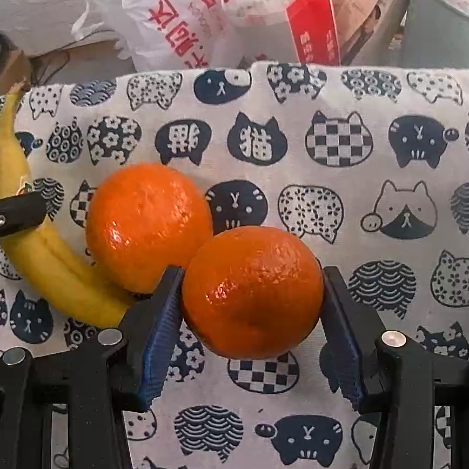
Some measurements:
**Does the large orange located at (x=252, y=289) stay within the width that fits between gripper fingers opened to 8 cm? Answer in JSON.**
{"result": true}

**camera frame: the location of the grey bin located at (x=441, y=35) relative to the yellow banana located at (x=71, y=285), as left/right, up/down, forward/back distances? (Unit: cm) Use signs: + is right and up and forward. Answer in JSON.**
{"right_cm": 42.9, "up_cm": 32.4, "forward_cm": 31.5}

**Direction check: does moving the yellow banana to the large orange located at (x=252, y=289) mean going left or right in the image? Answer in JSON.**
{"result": "right"}

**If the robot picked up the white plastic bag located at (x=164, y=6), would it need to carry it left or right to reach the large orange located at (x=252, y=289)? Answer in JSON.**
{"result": "right"}

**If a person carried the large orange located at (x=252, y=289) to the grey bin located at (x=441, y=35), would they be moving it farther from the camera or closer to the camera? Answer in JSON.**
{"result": "farther"}

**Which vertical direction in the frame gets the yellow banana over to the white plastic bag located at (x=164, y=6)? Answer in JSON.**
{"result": "up"}

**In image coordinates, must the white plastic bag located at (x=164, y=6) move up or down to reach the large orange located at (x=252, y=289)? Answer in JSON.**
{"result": "down"}

